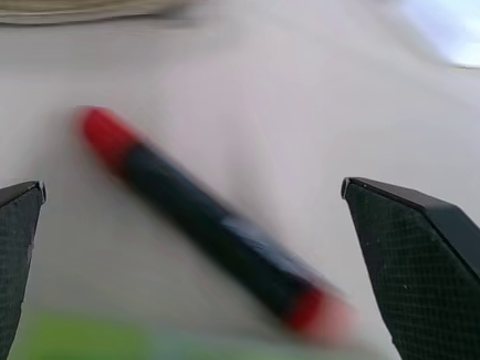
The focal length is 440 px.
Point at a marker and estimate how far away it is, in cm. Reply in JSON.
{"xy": [296, 296], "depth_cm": 13.6}
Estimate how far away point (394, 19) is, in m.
0.305
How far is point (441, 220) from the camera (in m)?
0.071
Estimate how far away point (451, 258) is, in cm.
6.5
